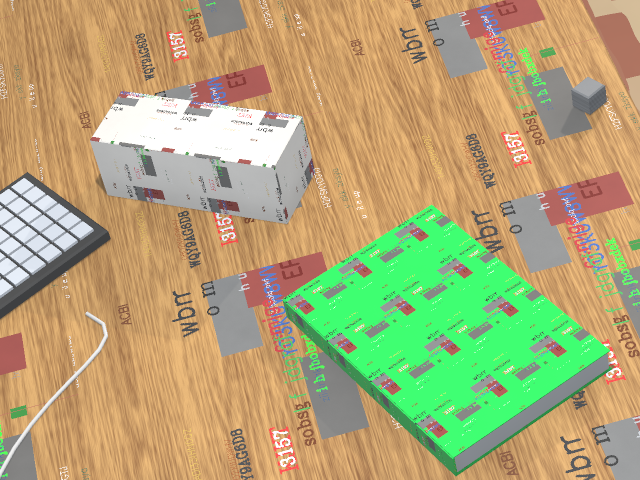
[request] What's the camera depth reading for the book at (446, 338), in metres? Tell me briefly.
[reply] 1.78 m from the camera.
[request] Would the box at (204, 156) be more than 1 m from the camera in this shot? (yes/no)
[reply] yes
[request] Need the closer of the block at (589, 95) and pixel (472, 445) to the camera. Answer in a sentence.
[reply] It's pixel (472, 445).
